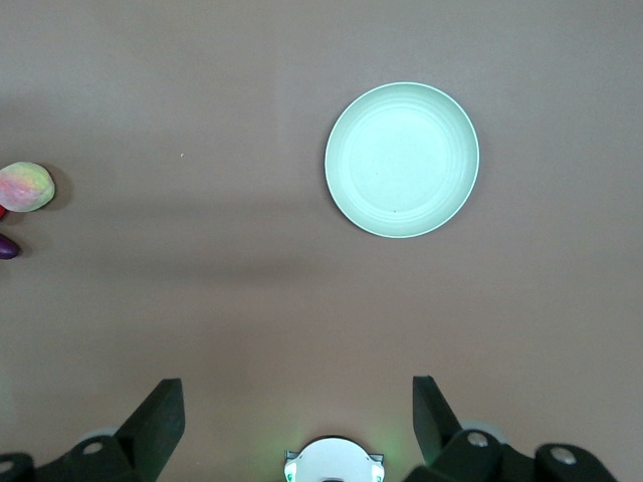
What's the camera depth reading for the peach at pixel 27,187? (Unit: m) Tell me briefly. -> About 0.584 metres from the camera.
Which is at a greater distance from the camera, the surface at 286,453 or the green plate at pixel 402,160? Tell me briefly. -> I think the surface at 286,453.
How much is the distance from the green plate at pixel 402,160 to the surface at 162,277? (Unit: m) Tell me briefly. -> I'd say 0.438 metres.
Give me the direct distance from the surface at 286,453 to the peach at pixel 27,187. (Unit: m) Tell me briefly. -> That's roughly 0.633 metres.
